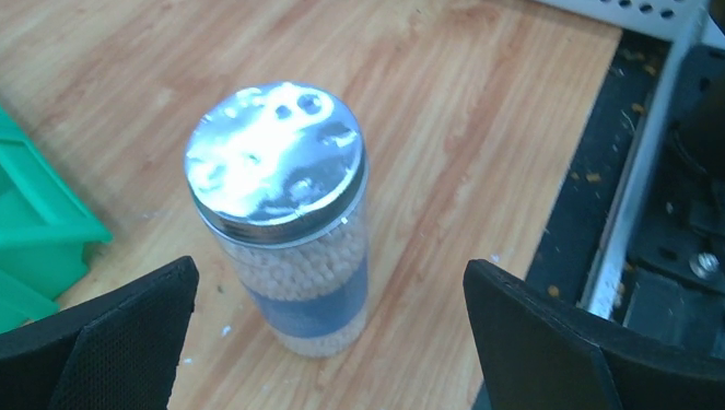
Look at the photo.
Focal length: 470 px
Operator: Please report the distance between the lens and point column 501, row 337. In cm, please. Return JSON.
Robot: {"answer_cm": 12.3}
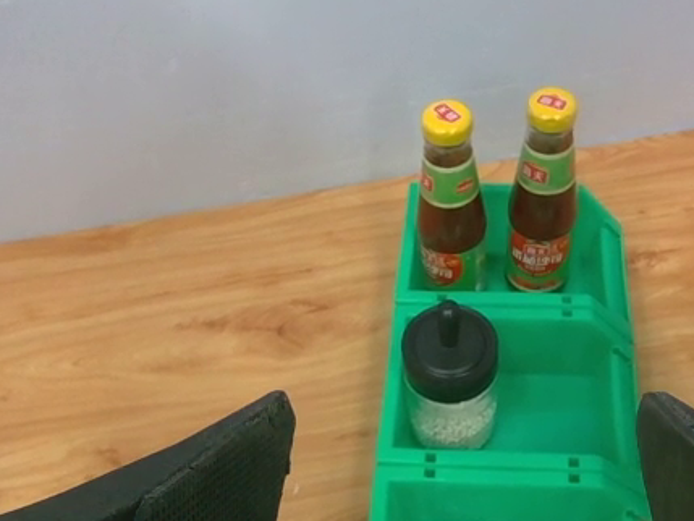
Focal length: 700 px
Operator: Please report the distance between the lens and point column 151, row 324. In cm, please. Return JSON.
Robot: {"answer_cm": 62.4}
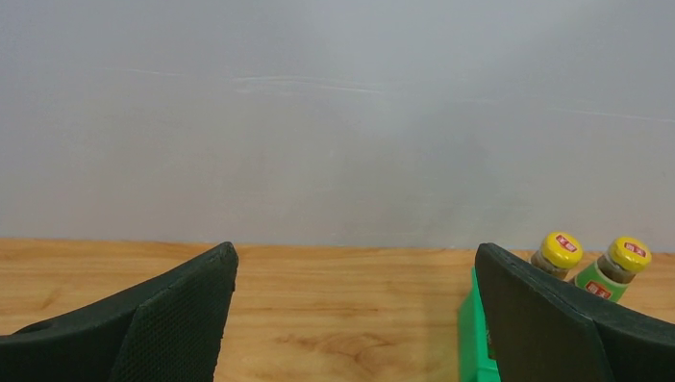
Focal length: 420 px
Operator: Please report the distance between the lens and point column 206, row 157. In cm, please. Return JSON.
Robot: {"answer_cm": 43.9}
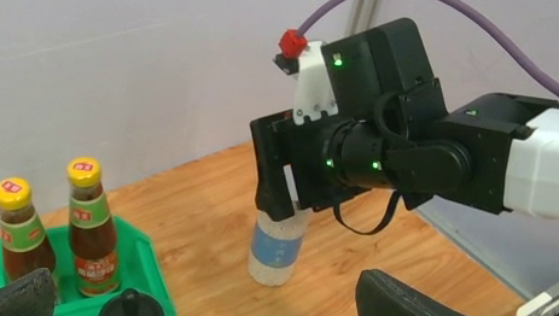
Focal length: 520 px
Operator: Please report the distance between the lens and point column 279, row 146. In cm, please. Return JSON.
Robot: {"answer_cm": 49.2}
